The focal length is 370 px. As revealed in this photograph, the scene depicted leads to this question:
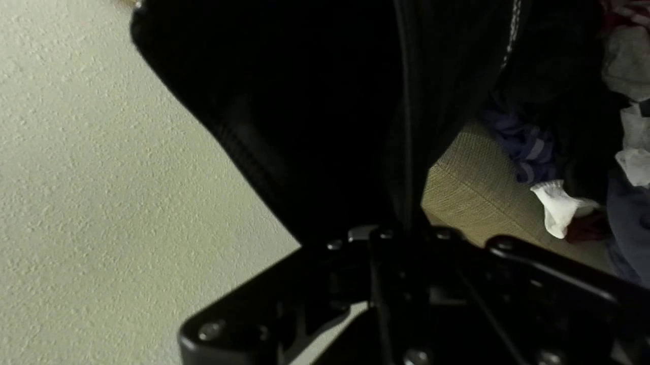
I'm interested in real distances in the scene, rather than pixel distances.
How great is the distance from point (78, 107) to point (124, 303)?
0.901ft

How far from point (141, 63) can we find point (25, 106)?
0.587 feet

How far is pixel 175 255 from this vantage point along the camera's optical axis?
0.487 meters

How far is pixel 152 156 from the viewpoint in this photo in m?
0.534

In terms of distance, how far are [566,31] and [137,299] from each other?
2.199 feet

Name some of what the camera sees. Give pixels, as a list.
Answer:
- dark cloth (314, 126)

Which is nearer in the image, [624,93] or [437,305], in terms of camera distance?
[437,305]

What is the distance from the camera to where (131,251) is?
1.510 feet

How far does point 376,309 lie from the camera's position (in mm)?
87

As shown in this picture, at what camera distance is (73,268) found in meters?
0.419

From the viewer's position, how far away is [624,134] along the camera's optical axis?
0.538 m

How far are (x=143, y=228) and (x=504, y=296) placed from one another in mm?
481

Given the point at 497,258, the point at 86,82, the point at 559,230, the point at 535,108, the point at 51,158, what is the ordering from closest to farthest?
the point at 497,258 → the point at 51,158 → the point at 86,82 → the point at 535,108 → the point at 559,230

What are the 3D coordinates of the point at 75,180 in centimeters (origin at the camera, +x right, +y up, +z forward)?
(-31.2, 0.4, 46.3)

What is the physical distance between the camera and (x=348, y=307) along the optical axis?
12.9 cm

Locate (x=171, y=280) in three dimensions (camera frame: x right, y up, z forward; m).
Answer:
(-0.196, -0.121, 0.470)

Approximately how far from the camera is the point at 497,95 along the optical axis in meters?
0.559

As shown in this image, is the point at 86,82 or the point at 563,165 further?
the point at 563,165
